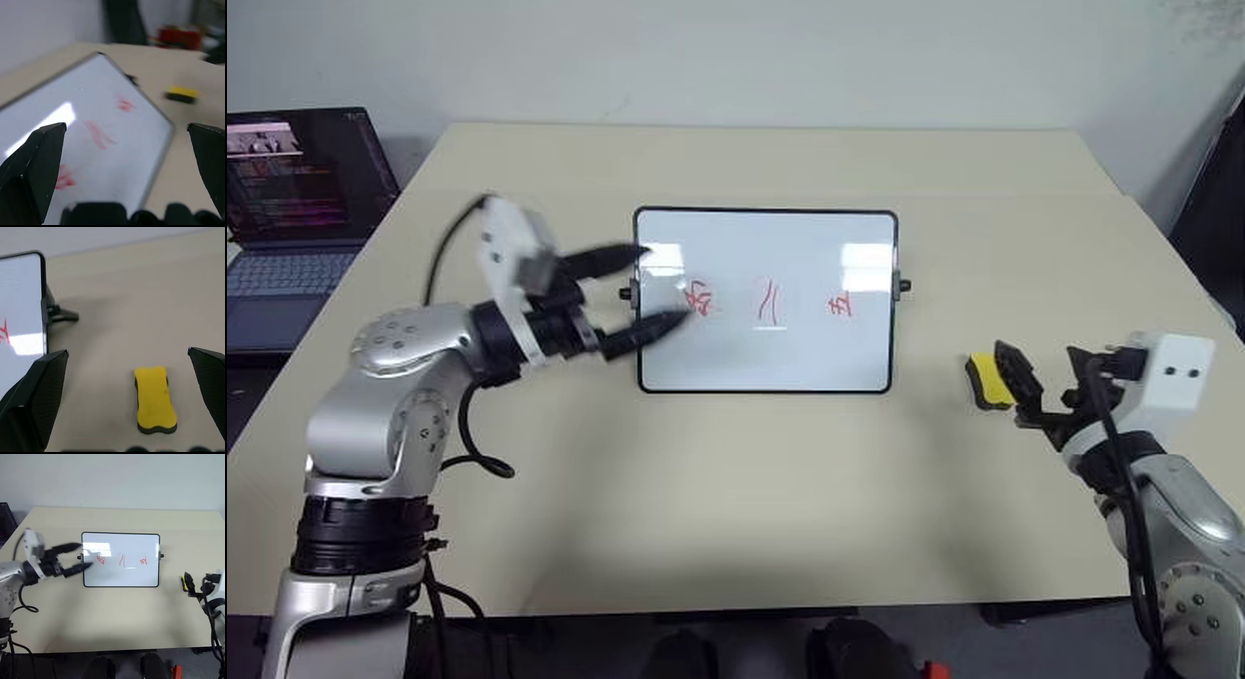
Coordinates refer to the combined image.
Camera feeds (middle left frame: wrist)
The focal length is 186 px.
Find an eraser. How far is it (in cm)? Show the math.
Pixel: (155, 398)
Edge pixels: (154, 367), (157, 431)
Size in pixels = sqrt((157 - 154)**2 + (431 - 367)**2) = 64 px
Actual size ~ 6.7 cm
Distance = focal length * actual size / size in pixels = 186 * 6.7 / 64 = 19.5 cm
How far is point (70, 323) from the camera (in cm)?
30.2
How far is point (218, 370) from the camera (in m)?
0.08
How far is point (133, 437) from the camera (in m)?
0.18
